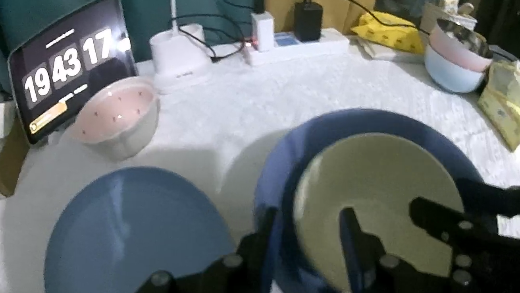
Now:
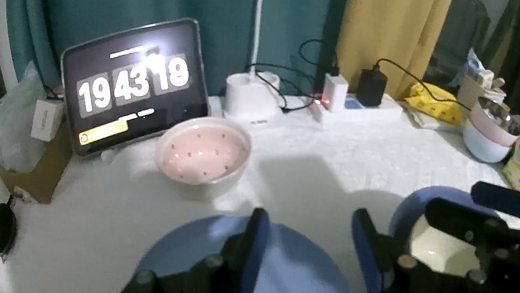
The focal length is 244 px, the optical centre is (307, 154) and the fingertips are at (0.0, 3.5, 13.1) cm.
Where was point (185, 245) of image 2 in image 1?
[93, 203]
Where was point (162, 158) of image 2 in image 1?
[82, 127]
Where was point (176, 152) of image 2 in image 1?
[100, 118]
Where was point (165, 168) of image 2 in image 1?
[85, 135]
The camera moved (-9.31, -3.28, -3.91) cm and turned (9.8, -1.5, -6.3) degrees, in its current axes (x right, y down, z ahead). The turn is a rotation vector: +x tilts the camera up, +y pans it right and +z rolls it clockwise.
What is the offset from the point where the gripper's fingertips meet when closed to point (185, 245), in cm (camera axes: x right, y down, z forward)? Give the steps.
In image 1: (93, 203)
Lens distortion: too large to triangulate
Depth by eye ≈ 20.1 cm
Right of the camera ≈ -11.8 cm
Down from the camera ≈ 8.6 cm
Offset = (right, down, depth) - fingertips = (-11.8, 8.6, 20.1) - (0.0, 3.5, 13.1) = (-11.8, 5.1, 7.0) cm
If I closed now, would that point be between the fingertips? no
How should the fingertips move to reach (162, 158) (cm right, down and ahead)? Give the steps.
In image 1: (82, 127)
Lens distortion: too large to triangulate
Depth by eye ≈ 25.1 cm
Right of the camera ≈ -17.2 cm
Down from the camera ≈ 0.4 cm
Offset = (right, down, depth) - fingertips = (-17.2, 0.4, 25.1) - (0.0, 3.5, 13.1) = (-17.2, -3.1, 12.0) cm
If I closed now, would that point be between the fingertips? no
